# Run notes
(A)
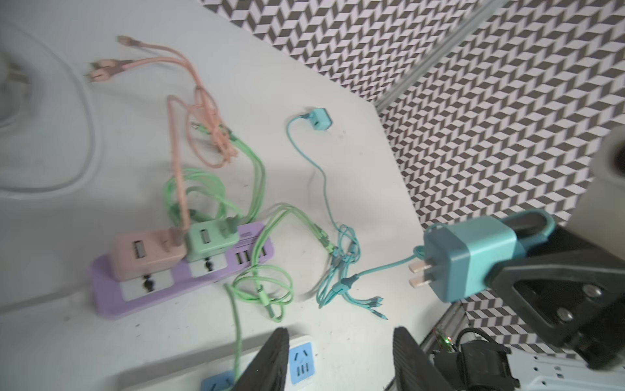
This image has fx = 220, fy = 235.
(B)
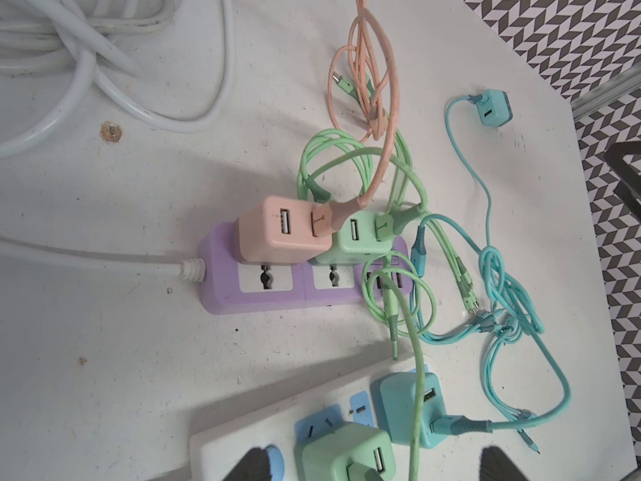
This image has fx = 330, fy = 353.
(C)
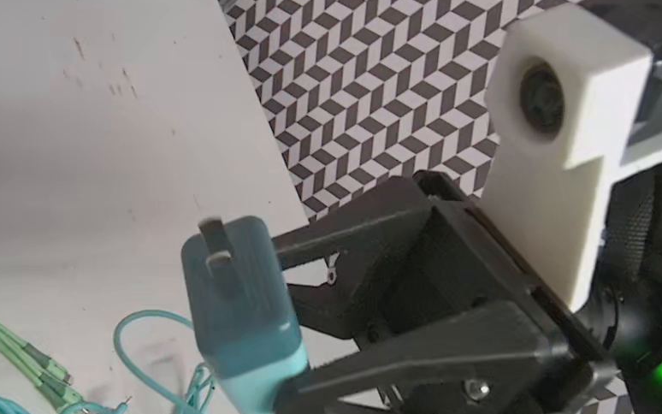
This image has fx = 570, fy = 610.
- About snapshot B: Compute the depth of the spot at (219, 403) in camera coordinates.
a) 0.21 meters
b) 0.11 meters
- a)
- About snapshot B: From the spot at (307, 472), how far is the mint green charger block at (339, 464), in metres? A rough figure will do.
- 0.03 meters.
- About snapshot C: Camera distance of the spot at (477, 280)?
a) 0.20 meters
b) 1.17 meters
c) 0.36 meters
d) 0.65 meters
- a)
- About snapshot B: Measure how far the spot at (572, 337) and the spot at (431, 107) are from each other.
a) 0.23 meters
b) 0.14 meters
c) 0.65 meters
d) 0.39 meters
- d)
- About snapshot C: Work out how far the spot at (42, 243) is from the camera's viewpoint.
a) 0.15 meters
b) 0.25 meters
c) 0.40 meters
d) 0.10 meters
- c)
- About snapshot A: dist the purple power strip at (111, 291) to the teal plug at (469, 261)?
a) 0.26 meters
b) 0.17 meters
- a)
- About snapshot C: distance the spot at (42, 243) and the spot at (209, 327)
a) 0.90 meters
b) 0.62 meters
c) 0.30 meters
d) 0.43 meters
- c)
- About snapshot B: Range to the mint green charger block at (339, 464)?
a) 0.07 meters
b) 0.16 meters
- b)
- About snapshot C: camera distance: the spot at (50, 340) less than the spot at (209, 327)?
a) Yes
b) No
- b)
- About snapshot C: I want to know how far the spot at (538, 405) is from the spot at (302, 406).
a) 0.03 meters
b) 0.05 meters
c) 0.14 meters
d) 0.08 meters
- d)
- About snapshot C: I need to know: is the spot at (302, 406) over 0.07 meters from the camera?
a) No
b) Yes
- b)
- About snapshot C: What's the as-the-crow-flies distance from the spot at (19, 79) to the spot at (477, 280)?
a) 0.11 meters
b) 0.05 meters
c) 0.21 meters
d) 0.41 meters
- d)
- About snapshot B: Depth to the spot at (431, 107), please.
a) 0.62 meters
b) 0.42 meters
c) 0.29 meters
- b)
